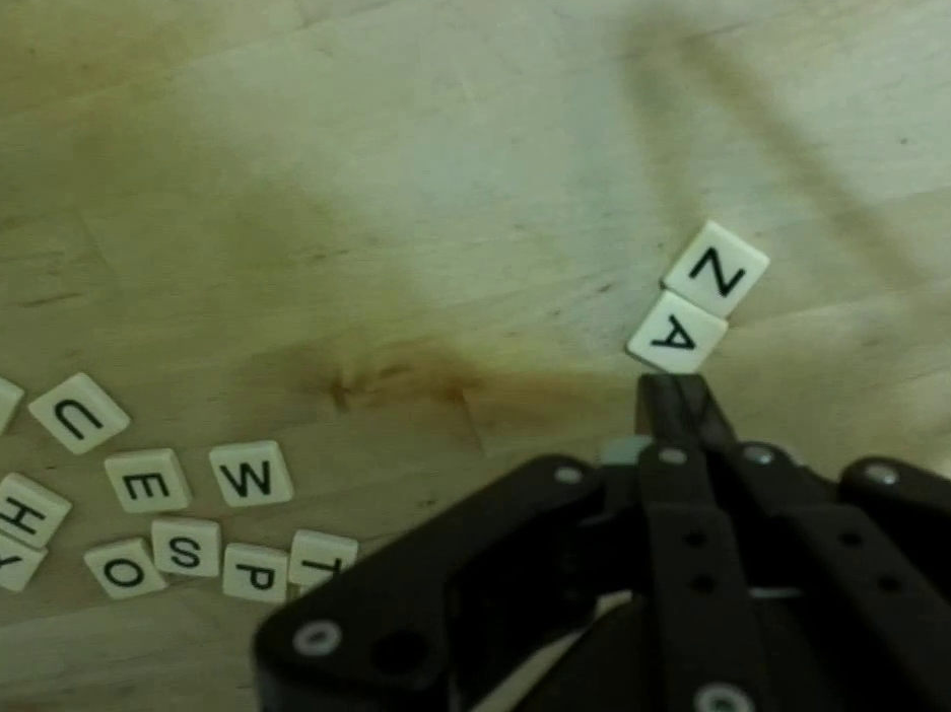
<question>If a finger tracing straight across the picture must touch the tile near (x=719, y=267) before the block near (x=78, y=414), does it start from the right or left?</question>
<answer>right</answer>
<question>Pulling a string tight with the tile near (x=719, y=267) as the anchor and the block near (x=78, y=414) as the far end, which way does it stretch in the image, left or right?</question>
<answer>left</answer>
